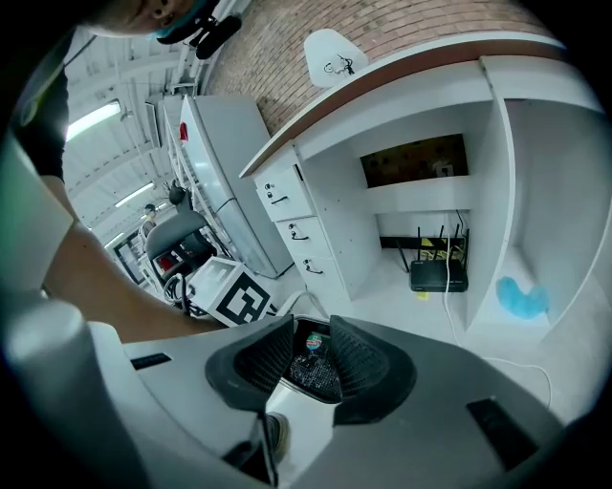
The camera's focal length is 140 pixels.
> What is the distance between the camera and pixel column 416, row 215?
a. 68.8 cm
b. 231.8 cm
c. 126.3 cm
a
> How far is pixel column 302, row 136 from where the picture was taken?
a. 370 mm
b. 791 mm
a
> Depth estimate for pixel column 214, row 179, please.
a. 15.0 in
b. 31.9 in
b
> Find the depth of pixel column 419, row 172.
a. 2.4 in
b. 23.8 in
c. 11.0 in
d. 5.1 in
b
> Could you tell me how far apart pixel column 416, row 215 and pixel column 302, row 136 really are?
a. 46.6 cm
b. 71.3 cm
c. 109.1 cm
b
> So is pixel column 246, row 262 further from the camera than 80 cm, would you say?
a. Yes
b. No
a
